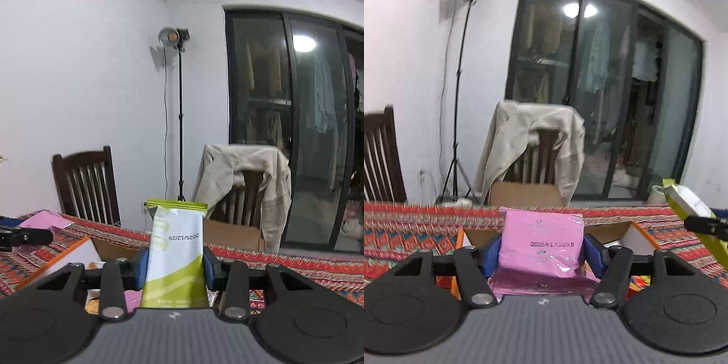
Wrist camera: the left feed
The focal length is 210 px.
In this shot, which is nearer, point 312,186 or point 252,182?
point 252,182

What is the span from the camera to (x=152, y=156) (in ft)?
5.307

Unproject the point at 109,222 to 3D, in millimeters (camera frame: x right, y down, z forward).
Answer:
(-433, 233, 1167)

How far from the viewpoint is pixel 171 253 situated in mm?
123

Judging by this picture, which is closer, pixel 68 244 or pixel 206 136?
pixel 68 244

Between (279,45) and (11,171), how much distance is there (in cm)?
225.1

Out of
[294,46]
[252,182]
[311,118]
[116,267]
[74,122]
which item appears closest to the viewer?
[116,267]

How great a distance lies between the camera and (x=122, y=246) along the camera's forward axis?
40.5 cm

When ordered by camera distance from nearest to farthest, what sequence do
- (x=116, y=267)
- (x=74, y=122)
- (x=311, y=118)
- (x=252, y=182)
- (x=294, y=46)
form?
(x=116, y=267) < (x=74, y=122) < (x=252, y=182) < (x=294, y=46) < (x=311, y=118)

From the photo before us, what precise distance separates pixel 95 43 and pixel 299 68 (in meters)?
1.848

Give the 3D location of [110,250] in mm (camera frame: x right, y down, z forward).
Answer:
(-156, 145, 416)

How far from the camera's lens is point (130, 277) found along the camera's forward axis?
8.7 cm

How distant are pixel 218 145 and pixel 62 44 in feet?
3.363

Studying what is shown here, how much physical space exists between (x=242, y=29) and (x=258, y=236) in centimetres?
189.5

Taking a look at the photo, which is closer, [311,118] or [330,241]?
[330,241]

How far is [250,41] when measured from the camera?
162.5 cm

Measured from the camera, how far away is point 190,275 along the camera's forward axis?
0.110m

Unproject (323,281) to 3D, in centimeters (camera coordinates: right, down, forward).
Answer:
(32.2, 21.0, 34.6)

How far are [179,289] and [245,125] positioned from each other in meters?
1.983

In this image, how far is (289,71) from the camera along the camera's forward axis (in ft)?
5.010

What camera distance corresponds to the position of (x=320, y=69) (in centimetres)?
162.4

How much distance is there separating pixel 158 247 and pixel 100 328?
0.274ft

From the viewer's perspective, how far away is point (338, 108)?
1670 mm
